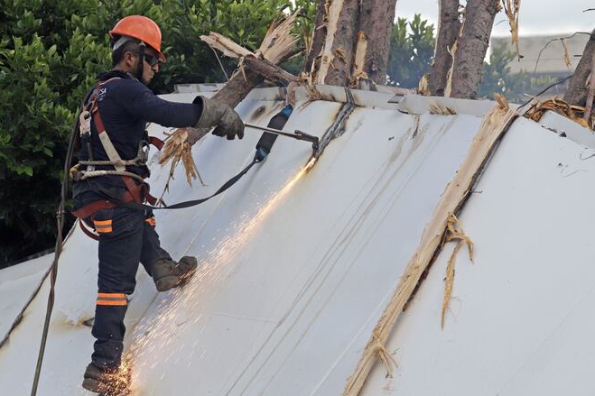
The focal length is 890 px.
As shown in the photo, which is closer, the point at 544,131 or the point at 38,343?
the point at 544,131

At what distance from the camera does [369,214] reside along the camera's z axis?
3.82 m

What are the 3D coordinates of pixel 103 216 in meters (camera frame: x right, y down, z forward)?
(-0.92, 0.09, 4.21)

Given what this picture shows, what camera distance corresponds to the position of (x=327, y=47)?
19.9ft

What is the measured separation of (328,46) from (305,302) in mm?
2816

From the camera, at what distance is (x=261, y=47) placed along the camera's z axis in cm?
544

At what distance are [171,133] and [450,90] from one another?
1933mm

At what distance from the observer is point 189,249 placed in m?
4.75

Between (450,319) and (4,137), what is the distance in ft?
17.1

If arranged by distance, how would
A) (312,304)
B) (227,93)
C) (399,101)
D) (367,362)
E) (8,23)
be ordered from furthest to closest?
(8,23)
(227,93)
(399,101)
(312,304)
(367,362)

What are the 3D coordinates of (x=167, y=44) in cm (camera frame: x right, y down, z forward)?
(-124, -146, 843)

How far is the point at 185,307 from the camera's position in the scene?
169 inches

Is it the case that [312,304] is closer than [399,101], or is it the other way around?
[312,304]

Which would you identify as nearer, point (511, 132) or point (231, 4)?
point (511, 132)

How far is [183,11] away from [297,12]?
10.6 feet

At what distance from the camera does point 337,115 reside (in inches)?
182

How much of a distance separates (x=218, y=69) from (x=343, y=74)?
264 cm

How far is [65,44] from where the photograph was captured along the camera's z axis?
8.15 metres

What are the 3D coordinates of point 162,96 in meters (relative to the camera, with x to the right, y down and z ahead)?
(-0.96, -0.73, 6.31)

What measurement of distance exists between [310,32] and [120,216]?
4.02 meters

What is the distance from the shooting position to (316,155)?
4.49 meters

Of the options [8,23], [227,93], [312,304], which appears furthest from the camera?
[8,23]

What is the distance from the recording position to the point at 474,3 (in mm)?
5568
